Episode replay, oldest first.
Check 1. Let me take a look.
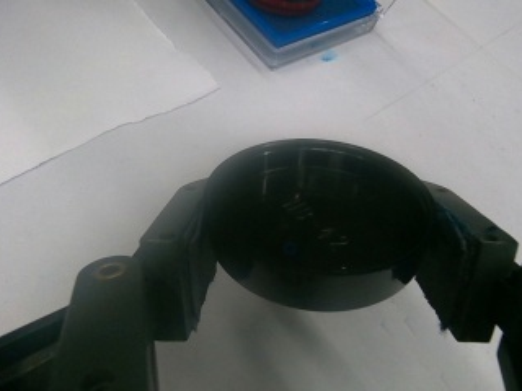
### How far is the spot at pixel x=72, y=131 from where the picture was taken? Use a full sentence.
The spot at pixel x=72, y=131 appears at a camera distance of 155 mm.

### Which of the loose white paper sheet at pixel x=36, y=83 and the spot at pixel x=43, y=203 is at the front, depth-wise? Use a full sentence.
Comparing the loose white paper sheet at pixel x=36, y=83 and the spot at pixel x=43, y=203, the smaller distance from the camera belongs to the spot at pixel x=43, y=203.

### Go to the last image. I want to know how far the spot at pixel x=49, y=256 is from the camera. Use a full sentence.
The camera is separated from the spot at pixel x=49, y=256 by 129 mm.

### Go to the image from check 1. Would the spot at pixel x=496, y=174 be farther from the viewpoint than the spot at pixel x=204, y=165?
yes

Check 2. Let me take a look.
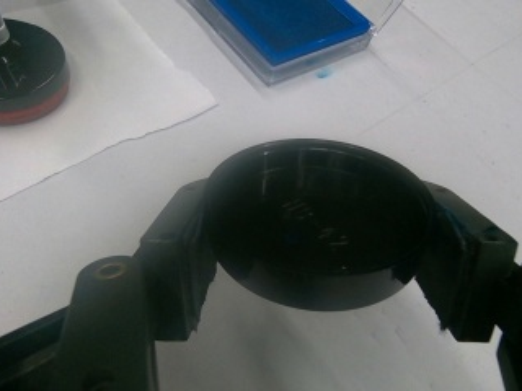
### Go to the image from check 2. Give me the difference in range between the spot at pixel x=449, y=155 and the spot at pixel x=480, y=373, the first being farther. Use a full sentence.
Taking the spot at pixel x=480, y=373 as the reference, the spot at pixel x=449, y=155 is farther away by 61 mm.

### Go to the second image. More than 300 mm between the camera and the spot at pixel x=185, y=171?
no

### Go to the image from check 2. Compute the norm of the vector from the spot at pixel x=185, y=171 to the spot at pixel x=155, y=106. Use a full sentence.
The Euclidean distance from the spot at pixel x=185, y=171 to the spot at pixel x=155, y=106 measures 41 mm.

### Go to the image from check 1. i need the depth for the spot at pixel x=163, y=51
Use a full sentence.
The spot at pixel x=163, y=51 sits 187 mm from the camera.

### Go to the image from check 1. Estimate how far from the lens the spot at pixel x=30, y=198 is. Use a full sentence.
The picture puts the spot at pixel x=30, y=198 at a depth of 138 mm.

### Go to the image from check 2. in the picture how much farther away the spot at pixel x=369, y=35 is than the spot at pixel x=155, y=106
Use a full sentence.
From the camera, the spot at pixel x=369, y=35 is more distant than the spot at pixel x=155, y=106 by 46 mm.

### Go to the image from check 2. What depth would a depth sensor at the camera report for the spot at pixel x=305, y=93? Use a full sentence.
From the lens, the spot at pixel x=305, y=93 is about 204 mm away.

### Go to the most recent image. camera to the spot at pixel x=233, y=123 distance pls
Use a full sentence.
Along the camera's viewing axis, the spot at pixel x=233, y=123 is 184 mm out.

